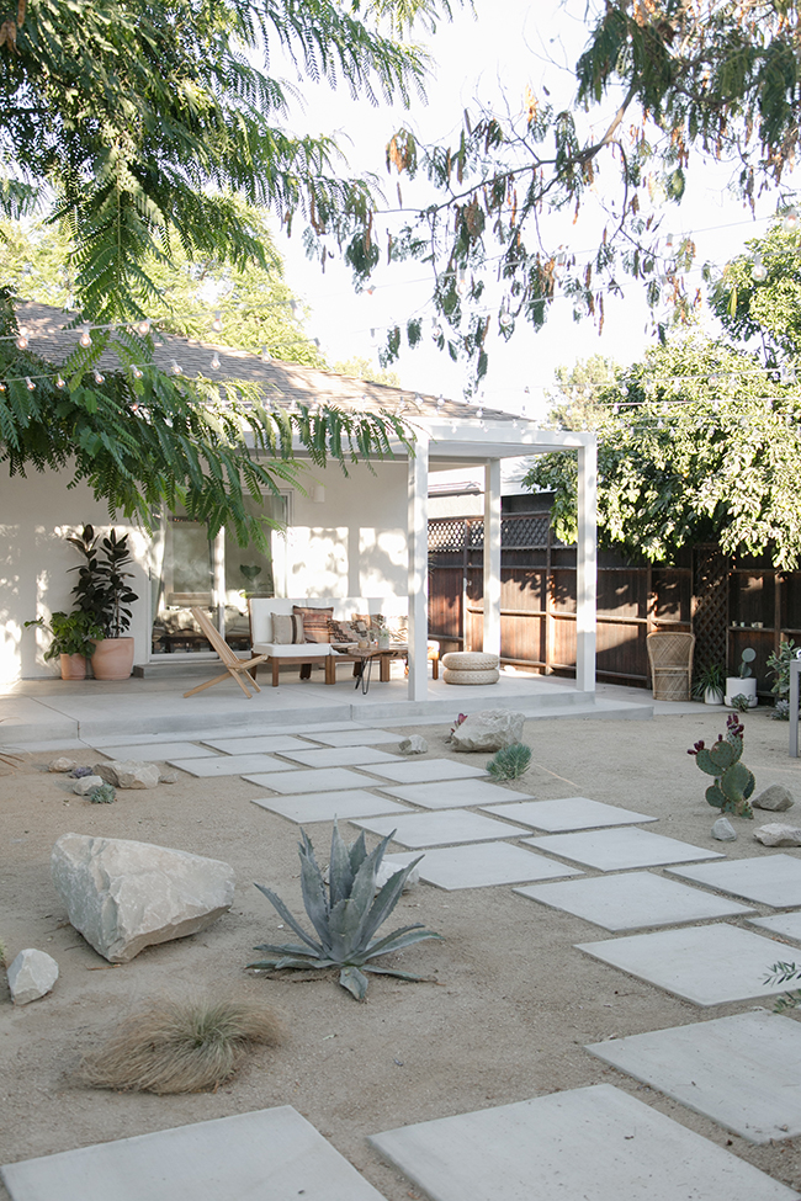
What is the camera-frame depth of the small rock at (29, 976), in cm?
367.0
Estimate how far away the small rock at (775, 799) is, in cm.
675.8
